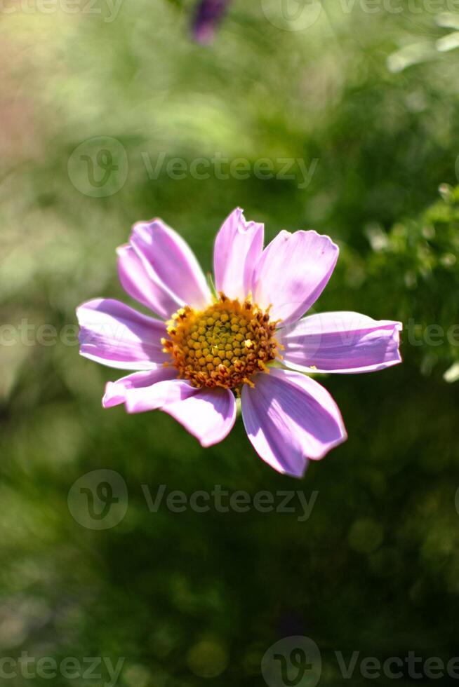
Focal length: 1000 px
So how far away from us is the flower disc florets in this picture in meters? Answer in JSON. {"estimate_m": 0.192}
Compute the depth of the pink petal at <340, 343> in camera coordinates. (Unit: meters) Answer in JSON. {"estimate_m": 0.183}
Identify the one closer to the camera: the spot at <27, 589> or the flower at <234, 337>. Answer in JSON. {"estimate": "flower at <234, 337>"}
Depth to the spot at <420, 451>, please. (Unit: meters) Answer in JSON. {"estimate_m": 0.274}
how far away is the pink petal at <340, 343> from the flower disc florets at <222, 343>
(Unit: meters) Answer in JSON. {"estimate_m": 0.023}
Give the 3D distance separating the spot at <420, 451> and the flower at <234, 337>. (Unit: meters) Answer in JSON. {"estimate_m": 0.101}
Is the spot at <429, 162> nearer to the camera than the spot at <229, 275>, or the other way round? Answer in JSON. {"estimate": "spot at <229, 275>"}
